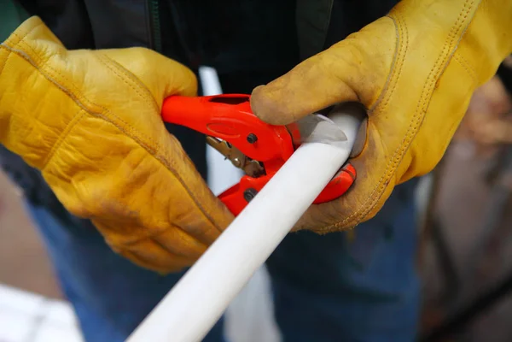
- distance from camera to the red pipe cutter? Reply in plain English.
- The image puts the red pipe cutter at a depth of 43.1 cm.
- distance the metal blade at x=316, y=133 and the red pipe cutter at x=246, y=144
Reply in plain English.
- Measured in 3D, the distance from the metal blade at x=316, y=133 to the red pipe cutter at x=246, y=144 is 4.7 cm.
- I want to know how far the metal blade at x=316, y=133 is from the camera. Reply in plain English.
- The distance between the lens and the metal blade at x=316, y=133 is 40.7 cm.
- I need to know if the spot at x=244, y=113 is closer than 30 cm to the camera.
- Nope.
